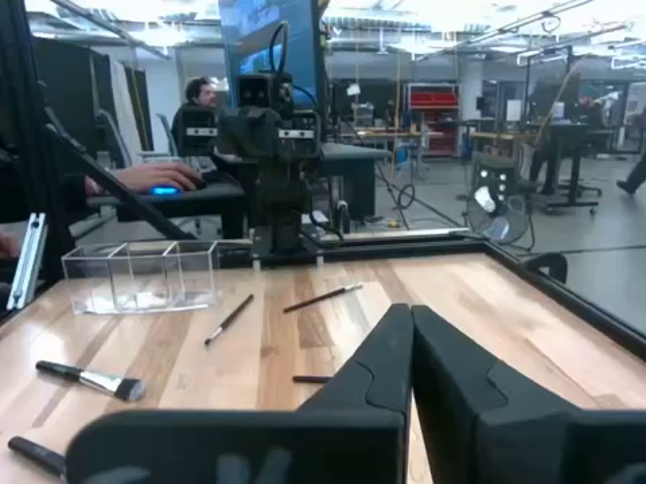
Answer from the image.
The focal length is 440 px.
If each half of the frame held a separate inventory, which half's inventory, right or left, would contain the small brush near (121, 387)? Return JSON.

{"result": "left"}

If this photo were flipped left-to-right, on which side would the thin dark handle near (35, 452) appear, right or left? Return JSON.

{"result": "right"}

